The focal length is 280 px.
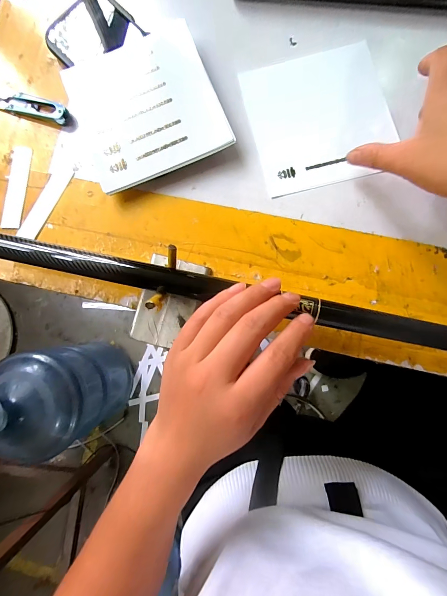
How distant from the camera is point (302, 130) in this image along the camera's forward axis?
270 millimetres

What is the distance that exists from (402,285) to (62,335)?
3.503 ft

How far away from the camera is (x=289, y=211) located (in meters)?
0.267

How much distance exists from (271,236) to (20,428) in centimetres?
70.1

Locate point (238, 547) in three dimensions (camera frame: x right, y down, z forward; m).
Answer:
(0.013, 0.220, 0.250)

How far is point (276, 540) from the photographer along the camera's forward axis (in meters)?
0.255

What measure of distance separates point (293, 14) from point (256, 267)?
10.68 inches

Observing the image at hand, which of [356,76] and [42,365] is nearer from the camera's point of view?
[356,76]

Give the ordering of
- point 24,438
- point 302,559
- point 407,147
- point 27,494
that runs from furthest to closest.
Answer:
point 27,494, point 24,438, point 302,559, point 407,147

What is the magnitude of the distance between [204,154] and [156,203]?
0.212 ft

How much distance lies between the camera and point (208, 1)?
11.24 inches

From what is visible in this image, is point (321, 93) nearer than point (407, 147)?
No

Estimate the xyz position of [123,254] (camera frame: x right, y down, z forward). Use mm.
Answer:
(-96, -42, 276)

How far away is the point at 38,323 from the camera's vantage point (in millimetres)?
1027

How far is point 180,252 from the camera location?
269 millimetres

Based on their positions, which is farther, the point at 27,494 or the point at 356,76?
the point at 27,494

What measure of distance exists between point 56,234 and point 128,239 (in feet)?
0.239

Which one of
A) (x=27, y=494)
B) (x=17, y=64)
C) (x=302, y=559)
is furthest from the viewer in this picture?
(x=27, y=494)

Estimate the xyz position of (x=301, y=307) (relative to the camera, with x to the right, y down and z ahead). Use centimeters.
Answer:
(6.1, 0.7, 22.0)

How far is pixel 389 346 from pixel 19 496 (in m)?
1.397

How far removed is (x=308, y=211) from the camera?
0.872ft

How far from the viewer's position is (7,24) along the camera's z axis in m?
0.308

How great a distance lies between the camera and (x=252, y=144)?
0.889 ft
